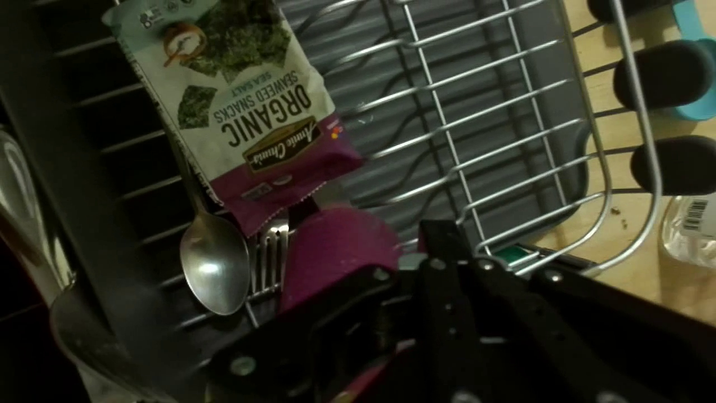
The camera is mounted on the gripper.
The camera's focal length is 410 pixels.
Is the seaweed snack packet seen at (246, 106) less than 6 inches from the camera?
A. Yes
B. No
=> B
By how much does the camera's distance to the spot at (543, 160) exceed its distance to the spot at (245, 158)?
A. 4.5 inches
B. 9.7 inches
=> A
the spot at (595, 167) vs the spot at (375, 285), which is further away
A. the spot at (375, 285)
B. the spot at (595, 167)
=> B
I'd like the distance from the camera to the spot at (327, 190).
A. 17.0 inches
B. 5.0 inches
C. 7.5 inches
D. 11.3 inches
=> D
